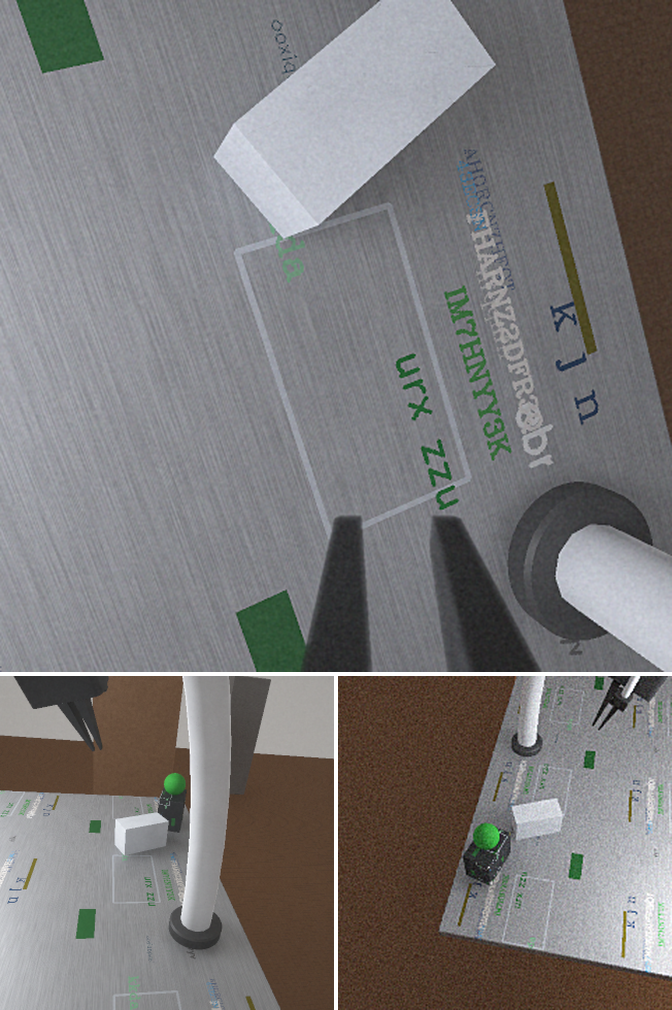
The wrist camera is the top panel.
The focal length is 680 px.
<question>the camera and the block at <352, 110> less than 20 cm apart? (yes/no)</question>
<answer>no</answer>
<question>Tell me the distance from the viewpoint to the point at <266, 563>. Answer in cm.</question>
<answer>35.8</answer>
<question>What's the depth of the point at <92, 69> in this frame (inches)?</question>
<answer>12.6</answer>
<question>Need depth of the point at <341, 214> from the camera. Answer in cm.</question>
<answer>35.9</answer>
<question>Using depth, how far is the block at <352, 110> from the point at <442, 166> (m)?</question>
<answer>0.101</answer>
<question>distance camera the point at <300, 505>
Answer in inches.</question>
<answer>14.2</answer>
